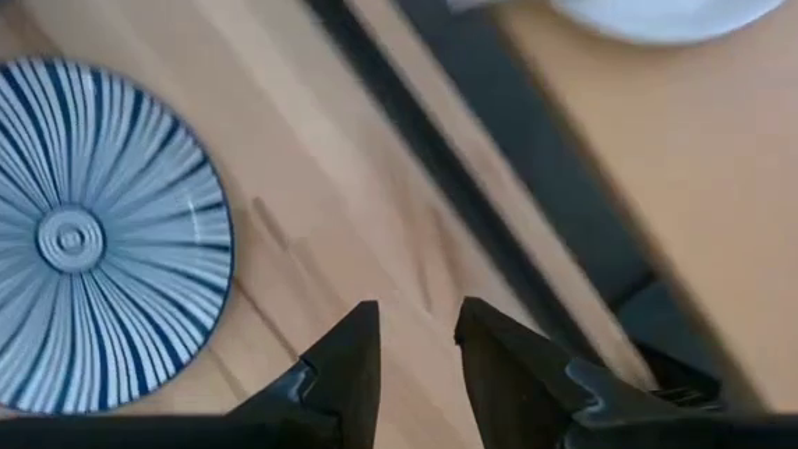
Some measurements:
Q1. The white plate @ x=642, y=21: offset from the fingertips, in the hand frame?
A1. 15.7 centimetres right / 9.2 centimetres up / 21.9 centimetres forward

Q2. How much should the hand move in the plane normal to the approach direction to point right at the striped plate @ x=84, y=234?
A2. 19.8 centimetres left / 3.6 centimetres down

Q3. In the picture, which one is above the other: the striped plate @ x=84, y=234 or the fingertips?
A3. the striped plate @ x=84, y=234

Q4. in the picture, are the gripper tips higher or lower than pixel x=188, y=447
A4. higher

